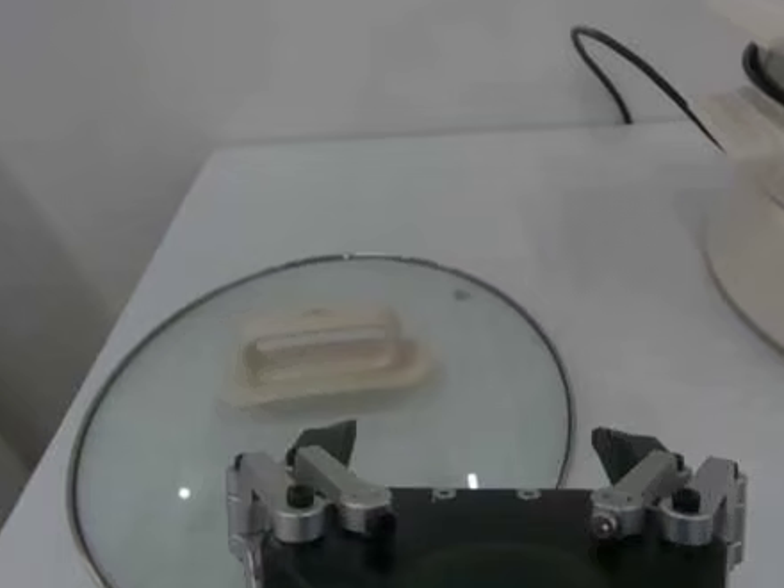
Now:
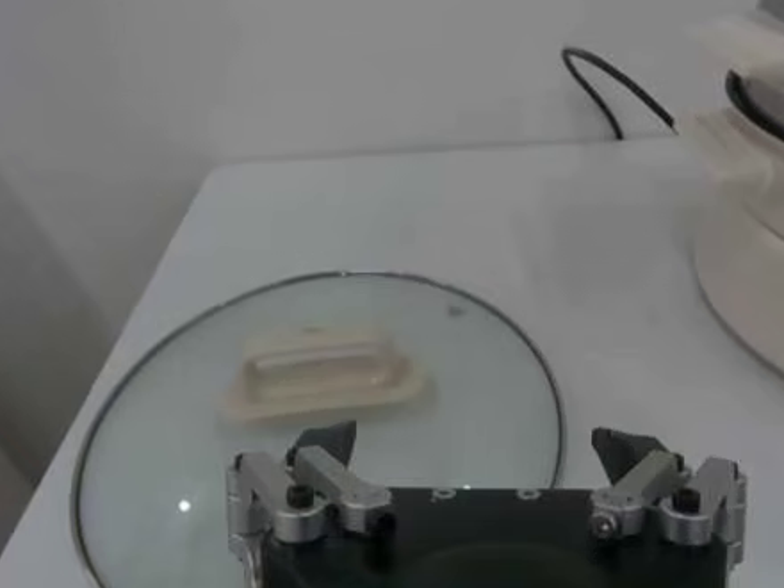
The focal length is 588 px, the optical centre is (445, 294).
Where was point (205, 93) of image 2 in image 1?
[206, 74]
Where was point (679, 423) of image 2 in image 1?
[691, 414]
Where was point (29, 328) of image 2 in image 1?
[28, 314]
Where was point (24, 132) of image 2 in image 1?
[20, 113]
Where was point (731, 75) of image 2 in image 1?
[751, 50]
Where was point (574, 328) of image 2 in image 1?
[583, 313]
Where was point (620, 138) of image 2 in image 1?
[629, 122]
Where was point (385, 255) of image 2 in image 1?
[389, 239]
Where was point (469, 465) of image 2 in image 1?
[476, 452]
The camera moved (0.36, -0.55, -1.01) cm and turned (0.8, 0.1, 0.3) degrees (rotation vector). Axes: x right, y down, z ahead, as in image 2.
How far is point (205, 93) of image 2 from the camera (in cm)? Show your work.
Same point in image 1: (206, 74)
Lens distortion: small
Corrected for the turn = (206, 74) rotated by (-0.8, -0.1, -0.3) degrees = (205, 84)
Shift in y = 84 - 93 = -9 px, too small to triangulate
Depth ≈ 59.7 cm
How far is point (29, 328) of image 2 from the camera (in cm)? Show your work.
Same point in image 1: (28, 314)
Lens distortion: small
Corrected for the turn = (28, 314) rotated by (-0.8, -0.1, -0.3) degrees = (26, 324)
Shift in y = 324 - 328 = -4 px, too small to triangulate
Depth ≈ 75.2 cm
